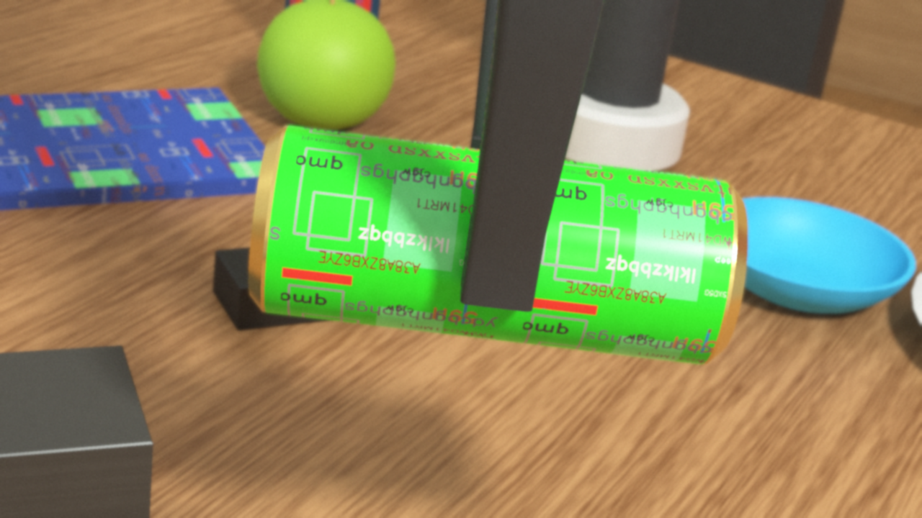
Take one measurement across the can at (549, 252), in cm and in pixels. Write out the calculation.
Physical span ≈ 13.3 cm
Endpoints: (253, 216), (744, 277)
Span in pixels = √((744 − 253)² + (277 − 216)²) = 495 px
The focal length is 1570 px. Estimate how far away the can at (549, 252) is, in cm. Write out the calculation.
Distance = focal length × physical span / span in pixels = 1570 × 13.3 / 495 = 42.2 cm
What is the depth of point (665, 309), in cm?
42.4
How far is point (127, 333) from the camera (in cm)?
66.1
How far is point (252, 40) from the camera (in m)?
1.01
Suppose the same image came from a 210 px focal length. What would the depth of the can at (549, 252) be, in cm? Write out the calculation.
Distance = focal length × physical span / span in pixels = 210 × 13.3 / 495 = 5.6 cm
